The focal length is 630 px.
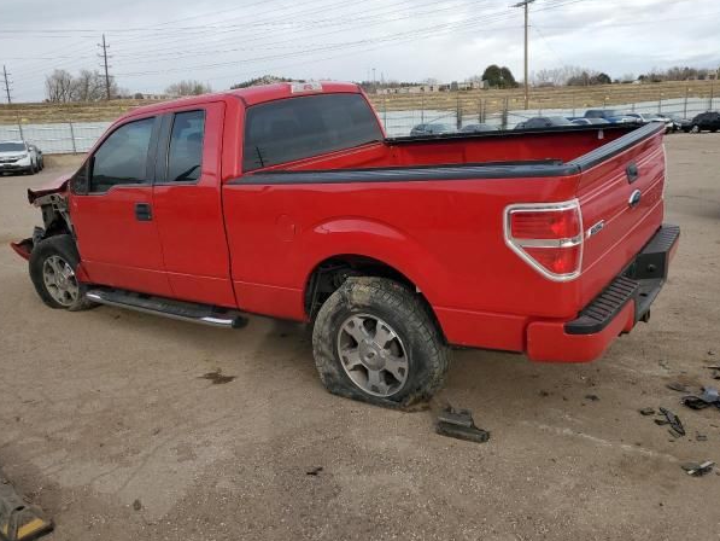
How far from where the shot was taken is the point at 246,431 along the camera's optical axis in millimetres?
3722

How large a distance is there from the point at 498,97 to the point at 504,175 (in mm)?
63378

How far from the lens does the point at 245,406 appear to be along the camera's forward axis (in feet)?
13.3

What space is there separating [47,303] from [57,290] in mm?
228

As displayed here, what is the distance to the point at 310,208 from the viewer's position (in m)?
3.76

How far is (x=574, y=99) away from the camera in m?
62.4

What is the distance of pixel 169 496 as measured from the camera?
3111 mm

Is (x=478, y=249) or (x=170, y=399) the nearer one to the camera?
(x=478, y=249)

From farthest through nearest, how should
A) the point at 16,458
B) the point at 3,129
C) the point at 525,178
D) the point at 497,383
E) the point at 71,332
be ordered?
the point at 3,129, the point at 71,332, the point at 497,383, the point at 16,458, the point at 525,178

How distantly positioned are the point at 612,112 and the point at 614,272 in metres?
36.9

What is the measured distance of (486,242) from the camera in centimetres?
312

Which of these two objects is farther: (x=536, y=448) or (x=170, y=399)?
(x=170, y=399)

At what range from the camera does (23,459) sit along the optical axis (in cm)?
350

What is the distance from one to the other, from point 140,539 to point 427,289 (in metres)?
1.84

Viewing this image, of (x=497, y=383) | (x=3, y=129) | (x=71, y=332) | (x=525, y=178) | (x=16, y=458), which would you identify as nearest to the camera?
(x=525, y=178)

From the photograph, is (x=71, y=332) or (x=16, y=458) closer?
(x=16, y=458)

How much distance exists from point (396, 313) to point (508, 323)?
664 millimetres

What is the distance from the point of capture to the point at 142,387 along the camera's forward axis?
4.43m

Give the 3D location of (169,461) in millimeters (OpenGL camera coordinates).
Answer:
(-1040, -1043, -3433)

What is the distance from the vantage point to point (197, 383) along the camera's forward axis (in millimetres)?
4465

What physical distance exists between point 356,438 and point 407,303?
0.82 m

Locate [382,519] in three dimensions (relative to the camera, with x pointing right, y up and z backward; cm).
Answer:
(10, -113, -286)

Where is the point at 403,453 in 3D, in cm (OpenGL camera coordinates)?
(23, -98, -339)
